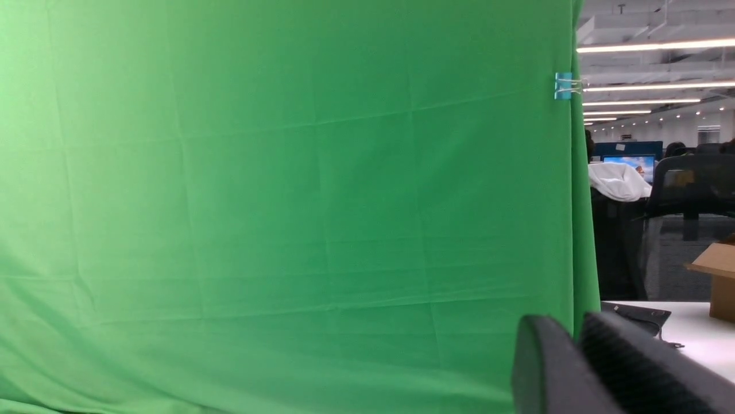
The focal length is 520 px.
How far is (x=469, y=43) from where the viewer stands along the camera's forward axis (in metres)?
0.666

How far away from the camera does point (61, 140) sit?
77.2 centimetres

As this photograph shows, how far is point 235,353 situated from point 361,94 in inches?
16.20

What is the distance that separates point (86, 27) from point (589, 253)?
0.768 m

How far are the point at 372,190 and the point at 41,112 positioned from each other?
510 millimetres

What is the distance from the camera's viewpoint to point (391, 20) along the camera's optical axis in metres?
0.677

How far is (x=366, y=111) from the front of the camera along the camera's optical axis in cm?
69.6

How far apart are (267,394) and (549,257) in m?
0.437

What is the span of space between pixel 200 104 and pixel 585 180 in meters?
0.532

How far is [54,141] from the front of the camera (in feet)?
2.542

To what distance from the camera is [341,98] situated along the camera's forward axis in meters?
0.700

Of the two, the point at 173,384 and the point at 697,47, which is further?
the point at 697,47

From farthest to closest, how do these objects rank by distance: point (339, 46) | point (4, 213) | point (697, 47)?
1. point (697, 47)
2. point (4, 213)
3. point (339, 46)

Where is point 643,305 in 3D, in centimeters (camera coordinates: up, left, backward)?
(-20.7, -61.6, -121.6)

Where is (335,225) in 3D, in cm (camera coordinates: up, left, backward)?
(-1.2, 5.9, -71.9)

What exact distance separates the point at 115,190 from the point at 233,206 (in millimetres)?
183

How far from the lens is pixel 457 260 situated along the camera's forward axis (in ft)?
2.292

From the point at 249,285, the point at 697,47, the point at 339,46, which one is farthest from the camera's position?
the point at 697,47

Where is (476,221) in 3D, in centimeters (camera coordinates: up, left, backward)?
(-0.6, -13.0, -69.0)

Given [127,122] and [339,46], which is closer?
[339,46]

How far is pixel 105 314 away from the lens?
791 millimetres

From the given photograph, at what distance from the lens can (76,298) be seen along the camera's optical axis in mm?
799

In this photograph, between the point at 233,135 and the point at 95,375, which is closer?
the point at 233,135
